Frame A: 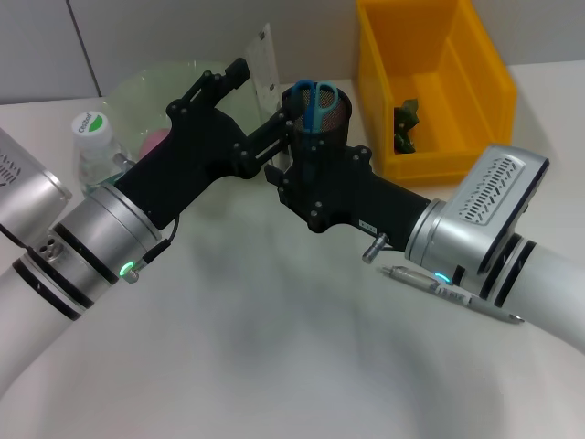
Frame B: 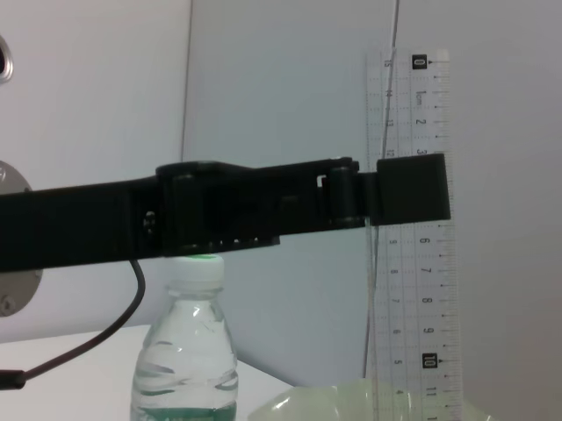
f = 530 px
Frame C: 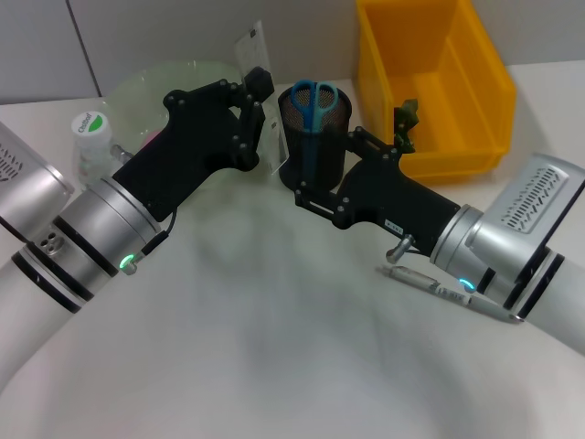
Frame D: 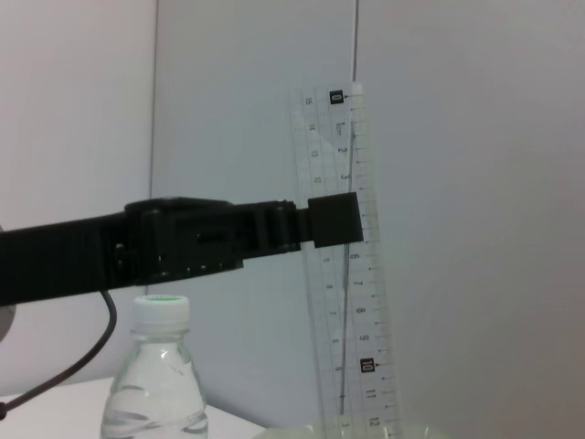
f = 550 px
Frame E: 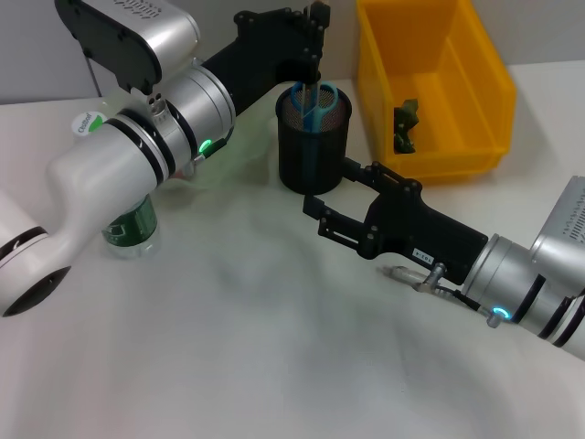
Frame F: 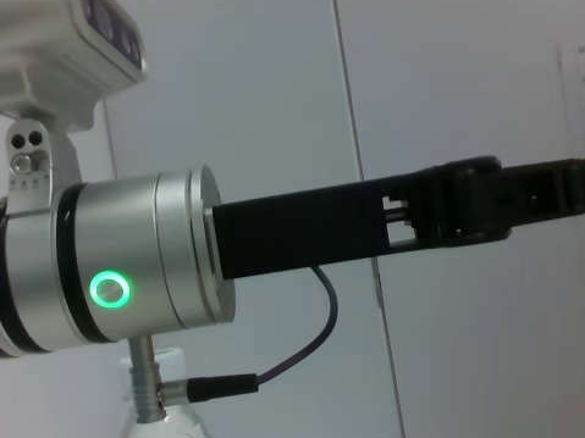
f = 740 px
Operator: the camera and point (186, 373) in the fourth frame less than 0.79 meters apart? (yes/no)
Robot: yes
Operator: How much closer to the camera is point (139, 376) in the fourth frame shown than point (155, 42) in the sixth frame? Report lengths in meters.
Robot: 0.477 meters
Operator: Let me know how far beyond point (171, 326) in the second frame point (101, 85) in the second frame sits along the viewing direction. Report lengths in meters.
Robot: 0.437 meters
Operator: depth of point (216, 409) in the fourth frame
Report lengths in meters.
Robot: 0.679 meters
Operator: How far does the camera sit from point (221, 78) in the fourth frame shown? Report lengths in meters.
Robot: 0.709 meters
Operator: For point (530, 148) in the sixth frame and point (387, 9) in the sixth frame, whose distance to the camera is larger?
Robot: point (387, 9) in the sixth frame
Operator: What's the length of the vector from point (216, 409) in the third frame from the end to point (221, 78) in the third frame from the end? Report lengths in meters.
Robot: 0.413 meters
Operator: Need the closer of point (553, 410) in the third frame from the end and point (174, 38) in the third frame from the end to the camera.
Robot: point (553, 410) in the third frame from the end
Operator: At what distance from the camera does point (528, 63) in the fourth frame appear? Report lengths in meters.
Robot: 0.423 meters
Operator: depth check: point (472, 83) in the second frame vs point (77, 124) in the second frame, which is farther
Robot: point (77, 124) in the second frame
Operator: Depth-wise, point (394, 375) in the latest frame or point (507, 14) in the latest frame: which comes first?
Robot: point (507, 14) in the latest frame
